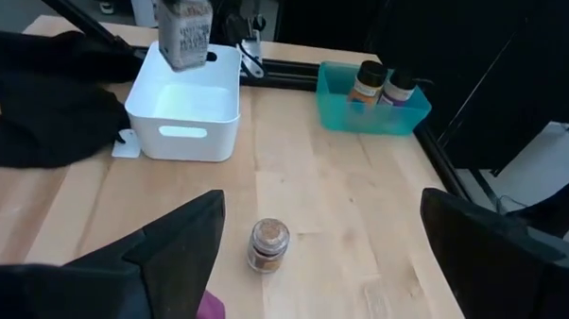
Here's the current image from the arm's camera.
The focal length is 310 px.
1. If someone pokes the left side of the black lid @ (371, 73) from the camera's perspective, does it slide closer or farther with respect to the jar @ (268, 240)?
Farther
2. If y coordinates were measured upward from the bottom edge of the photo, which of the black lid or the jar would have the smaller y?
The jar
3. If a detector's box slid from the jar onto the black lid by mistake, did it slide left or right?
Right
